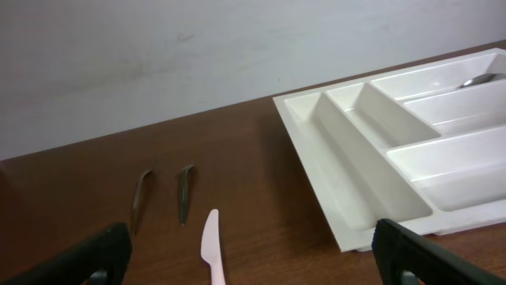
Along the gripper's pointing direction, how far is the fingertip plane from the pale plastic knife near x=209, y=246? 5.5 inches
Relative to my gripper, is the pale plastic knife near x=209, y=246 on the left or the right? left
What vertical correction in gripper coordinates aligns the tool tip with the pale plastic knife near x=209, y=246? 6.4 inches down
